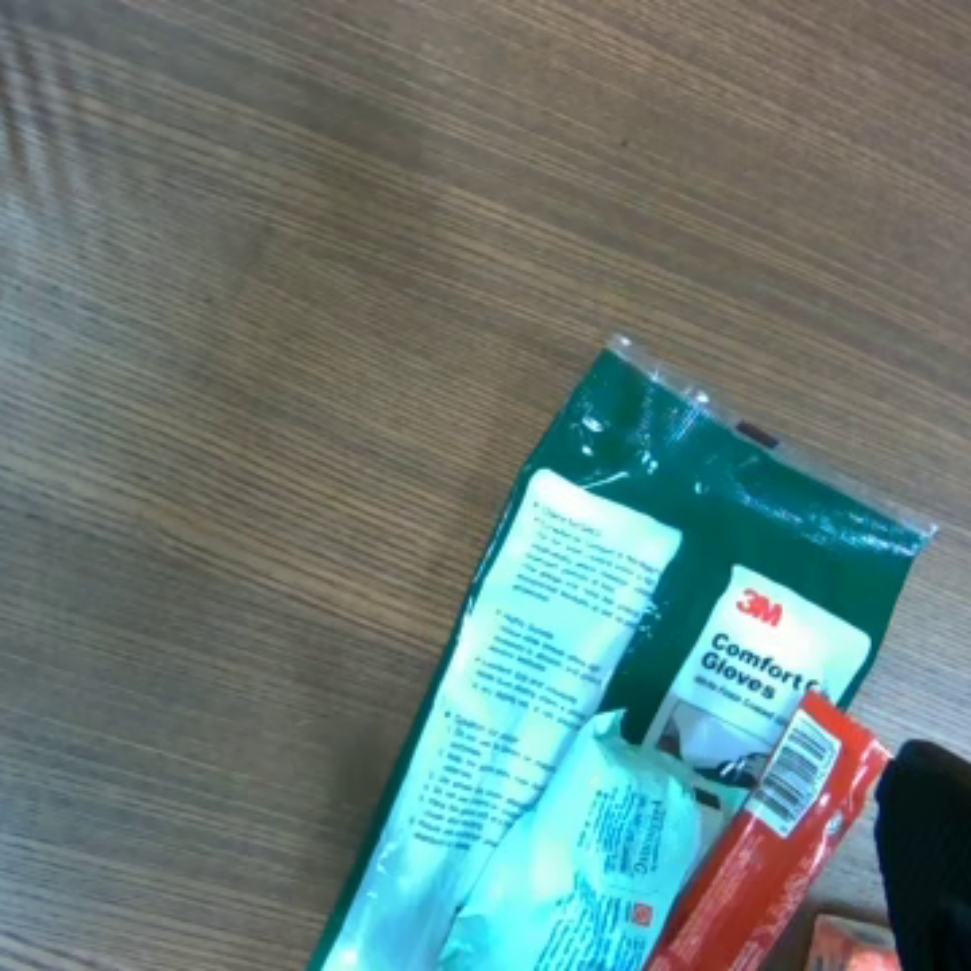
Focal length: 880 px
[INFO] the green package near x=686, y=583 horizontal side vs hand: Right
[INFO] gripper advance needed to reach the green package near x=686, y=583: 16.0 cm
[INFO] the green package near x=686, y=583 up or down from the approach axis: Down
